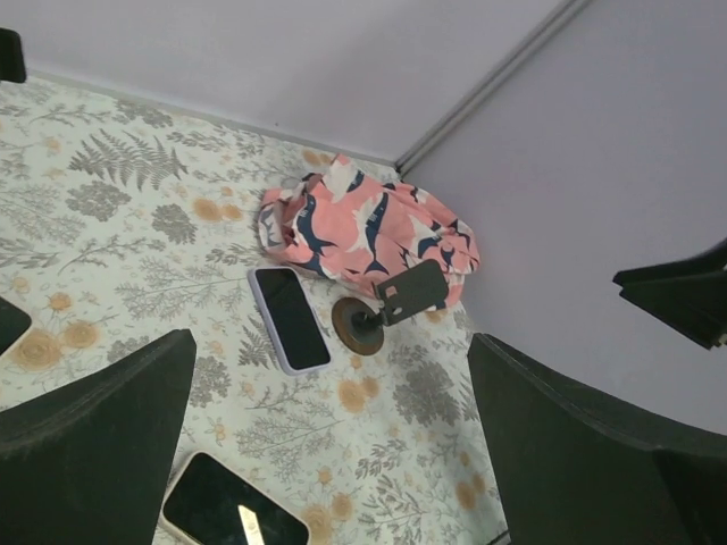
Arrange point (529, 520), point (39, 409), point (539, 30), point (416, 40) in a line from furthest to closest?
point (539, 30) → point (416, 40) → point (529, 520) → point (39, 409)

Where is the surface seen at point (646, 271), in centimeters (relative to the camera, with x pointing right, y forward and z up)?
(29.9, 52.7, 0.1)

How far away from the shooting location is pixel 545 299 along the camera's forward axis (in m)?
0.933

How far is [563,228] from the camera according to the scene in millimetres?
910

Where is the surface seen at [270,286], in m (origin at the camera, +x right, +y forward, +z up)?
(-0.122, 0.637, -0.019)

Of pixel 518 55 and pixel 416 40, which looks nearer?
pixel 416 40

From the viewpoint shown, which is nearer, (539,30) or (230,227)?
(230,227)

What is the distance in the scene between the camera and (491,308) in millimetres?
1006

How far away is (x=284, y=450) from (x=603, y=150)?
0.730 metres

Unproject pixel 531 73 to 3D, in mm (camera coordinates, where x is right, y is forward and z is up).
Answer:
(320, 950, 382)

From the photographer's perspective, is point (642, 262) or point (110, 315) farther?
point (642, 262)

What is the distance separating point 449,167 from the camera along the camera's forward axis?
3.514ft

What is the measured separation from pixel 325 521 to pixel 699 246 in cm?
68.9

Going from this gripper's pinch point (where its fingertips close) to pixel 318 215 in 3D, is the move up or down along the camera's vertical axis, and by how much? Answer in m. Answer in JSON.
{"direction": "up", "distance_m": 0.106}

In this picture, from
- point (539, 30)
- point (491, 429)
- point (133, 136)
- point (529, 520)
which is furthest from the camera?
point (539, 30)

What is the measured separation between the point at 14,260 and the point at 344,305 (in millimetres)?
414

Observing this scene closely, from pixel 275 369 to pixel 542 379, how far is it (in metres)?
0.512

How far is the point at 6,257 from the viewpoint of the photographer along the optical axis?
447 mm

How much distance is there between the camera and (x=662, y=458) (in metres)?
0.063

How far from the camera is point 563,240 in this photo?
91.2cm

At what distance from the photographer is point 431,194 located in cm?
111.0

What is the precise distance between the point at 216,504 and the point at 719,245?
1.817 feet

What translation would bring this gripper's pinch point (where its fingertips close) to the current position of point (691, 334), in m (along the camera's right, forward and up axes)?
(0.289, 0.278, -0.033)

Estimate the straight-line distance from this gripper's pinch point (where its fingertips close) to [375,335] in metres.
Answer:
0.586

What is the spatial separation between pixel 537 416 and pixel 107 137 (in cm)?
65.4

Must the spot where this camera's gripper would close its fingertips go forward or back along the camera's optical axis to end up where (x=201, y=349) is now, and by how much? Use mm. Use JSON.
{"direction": "forward", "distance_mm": 385}

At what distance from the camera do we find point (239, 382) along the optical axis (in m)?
0.544
